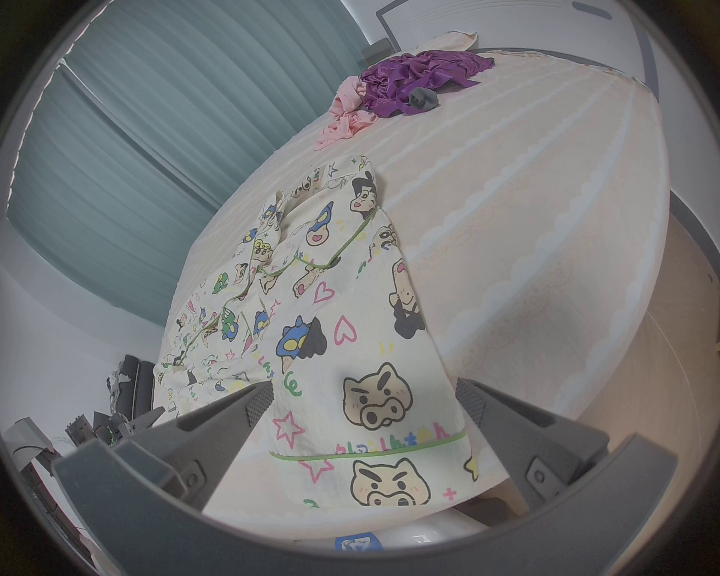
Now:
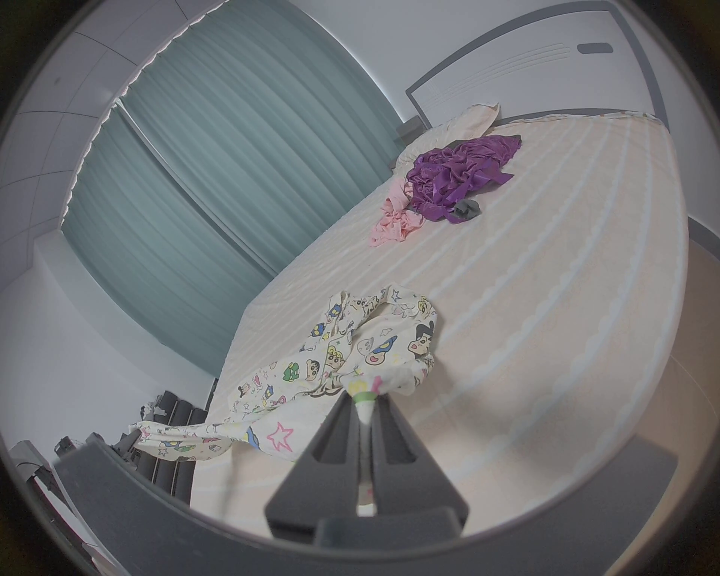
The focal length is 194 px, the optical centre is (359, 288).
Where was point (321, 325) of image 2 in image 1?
[253, 230]
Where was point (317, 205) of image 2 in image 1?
[266, 128]
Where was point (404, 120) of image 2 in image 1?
[371, 42]
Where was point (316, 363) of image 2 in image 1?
[245, 265]
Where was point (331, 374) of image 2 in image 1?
[259, 268]
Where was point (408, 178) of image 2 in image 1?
[363, 78]
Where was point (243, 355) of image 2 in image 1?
[185, 290]
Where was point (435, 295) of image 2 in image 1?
[381, 170]
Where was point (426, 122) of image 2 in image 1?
[395, 44]
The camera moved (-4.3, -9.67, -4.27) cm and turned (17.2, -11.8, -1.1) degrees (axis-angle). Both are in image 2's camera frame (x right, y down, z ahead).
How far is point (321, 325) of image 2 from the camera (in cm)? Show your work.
In image 1: (253, 230)
Lens distortion: too large to triangulate
Depth by eye ≈ 46.7 cm
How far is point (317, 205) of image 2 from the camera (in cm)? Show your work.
In image 1: (266, 128)
Lens distortion: too large to triangulate
Depth by eye ≈ 151.5 cm
